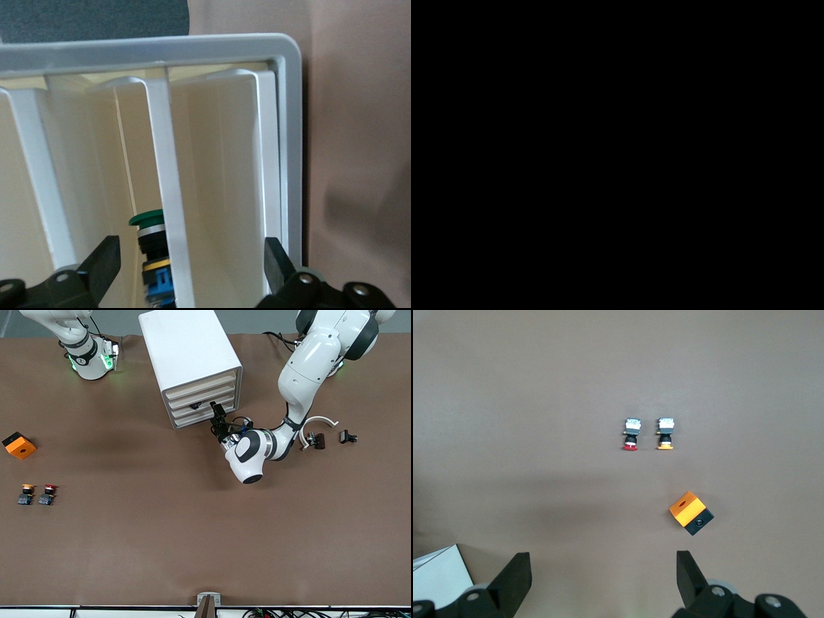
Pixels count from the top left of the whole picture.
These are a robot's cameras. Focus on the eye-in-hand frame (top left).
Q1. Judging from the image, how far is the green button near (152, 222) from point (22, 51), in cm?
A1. 14.1

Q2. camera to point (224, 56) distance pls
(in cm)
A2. 13.9

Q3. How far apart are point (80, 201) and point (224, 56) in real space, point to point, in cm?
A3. 13.3

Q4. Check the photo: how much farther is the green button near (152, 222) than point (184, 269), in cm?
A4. 3.9

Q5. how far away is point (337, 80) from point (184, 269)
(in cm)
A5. 14.5

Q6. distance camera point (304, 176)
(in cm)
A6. 17.1

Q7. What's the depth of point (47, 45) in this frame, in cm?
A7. 11.7

